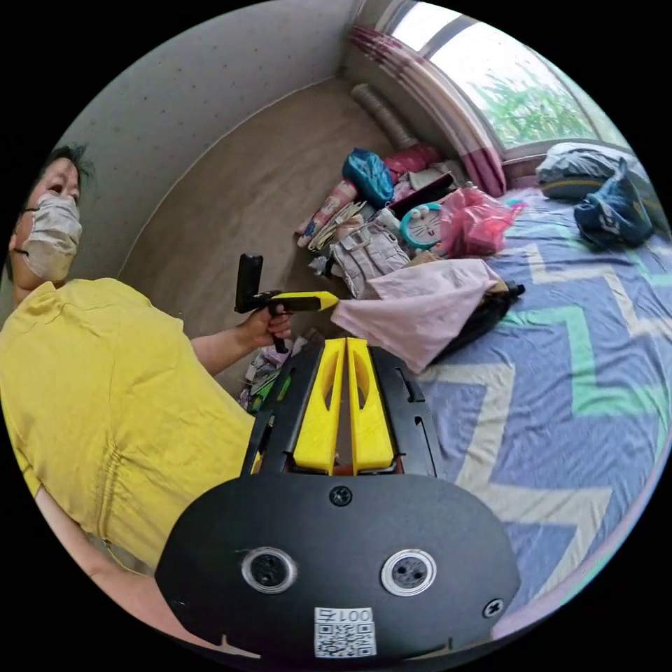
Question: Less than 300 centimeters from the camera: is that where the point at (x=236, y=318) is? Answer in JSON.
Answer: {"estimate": true}

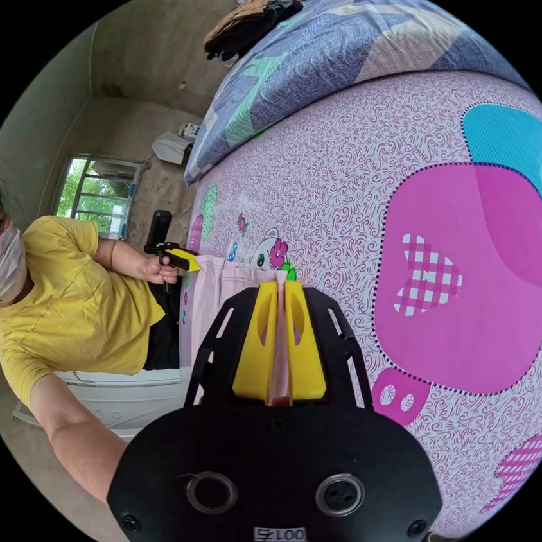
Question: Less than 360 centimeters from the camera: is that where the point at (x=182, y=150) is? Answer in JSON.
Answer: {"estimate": true}

